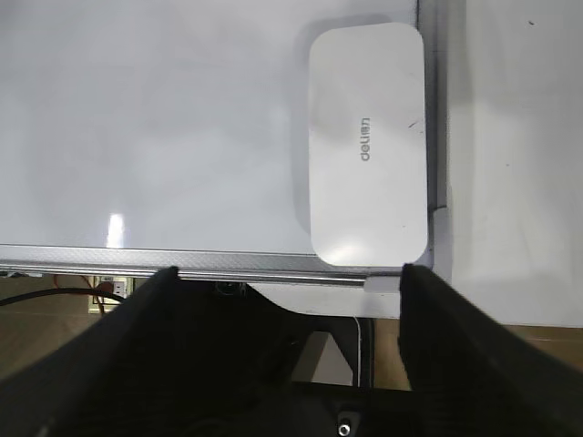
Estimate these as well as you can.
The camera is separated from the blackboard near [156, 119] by 0.294 m.
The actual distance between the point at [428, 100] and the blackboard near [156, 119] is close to 0.172 m.
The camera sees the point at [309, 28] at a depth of 0.278 m.
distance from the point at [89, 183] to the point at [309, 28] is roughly 0.176 m
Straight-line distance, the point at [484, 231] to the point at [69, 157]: 0.270 m.
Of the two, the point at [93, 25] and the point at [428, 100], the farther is the point at [93, 25].
